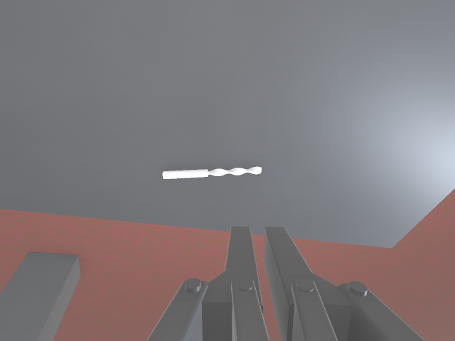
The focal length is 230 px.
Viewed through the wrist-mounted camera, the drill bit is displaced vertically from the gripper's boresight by 26 mm up.
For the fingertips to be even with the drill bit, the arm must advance 52 mm.
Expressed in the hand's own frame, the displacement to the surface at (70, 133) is 110 mm left, 53 mm up and 33 mm forward.
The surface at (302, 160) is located 82 mm from the end effector's fingertips.
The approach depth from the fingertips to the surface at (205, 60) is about 28 mm.
